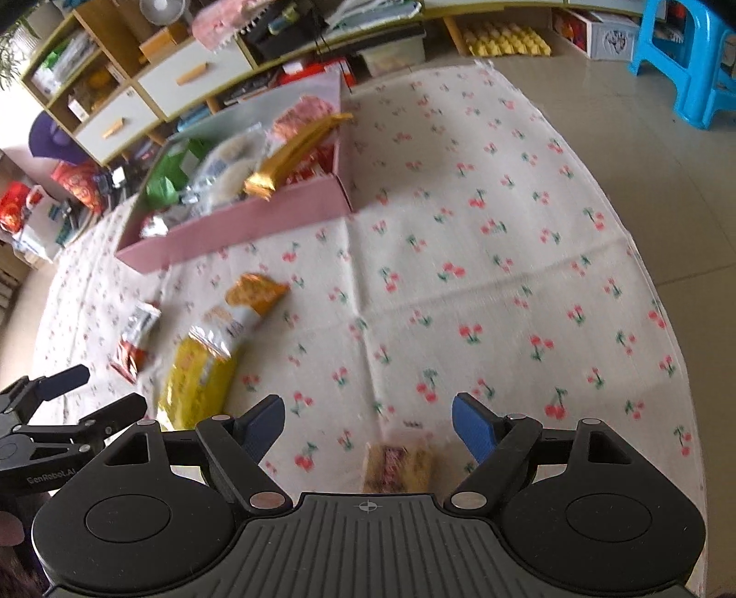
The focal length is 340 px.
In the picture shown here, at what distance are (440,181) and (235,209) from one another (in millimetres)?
163

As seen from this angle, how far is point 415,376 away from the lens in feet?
0.651

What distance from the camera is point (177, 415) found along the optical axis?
8.30 inches

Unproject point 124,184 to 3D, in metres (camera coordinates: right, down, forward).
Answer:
(-0.951, -0.515, 1.011)

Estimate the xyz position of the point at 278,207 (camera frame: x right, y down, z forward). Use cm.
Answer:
(-7.1, -8.5, 25.1)

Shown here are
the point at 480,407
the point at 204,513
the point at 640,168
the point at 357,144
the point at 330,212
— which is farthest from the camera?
the point at 640,168

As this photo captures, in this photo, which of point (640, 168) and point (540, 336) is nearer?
point (540, 336)

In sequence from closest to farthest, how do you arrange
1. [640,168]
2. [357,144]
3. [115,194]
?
[357,144]
[640,168]
[115,194]

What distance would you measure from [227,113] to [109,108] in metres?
0.977

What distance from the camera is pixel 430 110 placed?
29.3 cm

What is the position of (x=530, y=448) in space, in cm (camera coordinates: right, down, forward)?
(3.9, 3.2, 7.3)

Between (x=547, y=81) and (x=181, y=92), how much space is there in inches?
44.79

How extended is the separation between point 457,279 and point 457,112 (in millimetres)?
184

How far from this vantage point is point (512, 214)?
0.219m

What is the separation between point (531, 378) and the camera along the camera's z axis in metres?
0.177

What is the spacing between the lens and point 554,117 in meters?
0.672

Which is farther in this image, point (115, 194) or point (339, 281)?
point (115, 194)

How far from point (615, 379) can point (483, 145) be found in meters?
0.208

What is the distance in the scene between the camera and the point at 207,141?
370mm

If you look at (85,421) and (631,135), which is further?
(631,135)

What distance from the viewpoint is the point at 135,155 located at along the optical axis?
1026 millimetres

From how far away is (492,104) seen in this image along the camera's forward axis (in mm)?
267

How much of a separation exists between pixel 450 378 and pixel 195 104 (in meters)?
1.195
